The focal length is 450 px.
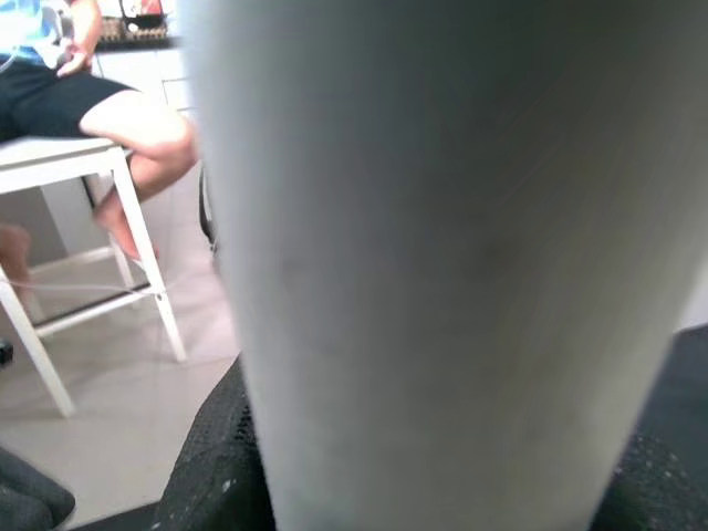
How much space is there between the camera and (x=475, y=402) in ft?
0.17

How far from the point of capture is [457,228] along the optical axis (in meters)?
0.04

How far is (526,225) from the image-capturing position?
0.141 feet

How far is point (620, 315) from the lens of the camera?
49 millimetres

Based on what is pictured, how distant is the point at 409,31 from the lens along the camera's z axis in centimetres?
3.7

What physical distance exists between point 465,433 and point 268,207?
0.04m

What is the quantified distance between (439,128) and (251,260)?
0.083 ft

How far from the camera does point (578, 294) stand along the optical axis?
0.154 ft

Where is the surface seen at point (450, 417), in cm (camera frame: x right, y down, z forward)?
(1.2, 1.9, 5.5)

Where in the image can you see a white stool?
[68, 165]

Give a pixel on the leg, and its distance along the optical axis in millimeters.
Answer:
(443, 253), 45 millimeters

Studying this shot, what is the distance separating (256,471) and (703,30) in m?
0.07

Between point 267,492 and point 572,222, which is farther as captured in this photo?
point 267,492

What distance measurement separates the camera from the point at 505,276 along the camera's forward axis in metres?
0.04

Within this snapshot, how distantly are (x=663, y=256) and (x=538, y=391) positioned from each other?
0.79 inches

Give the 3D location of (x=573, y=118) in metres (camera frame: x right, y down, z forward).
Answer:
(0.019, -0.013, 0.039)

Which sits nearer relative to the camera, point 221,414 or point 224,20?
point 224,20

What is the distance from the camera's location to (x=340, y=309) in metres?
0.05
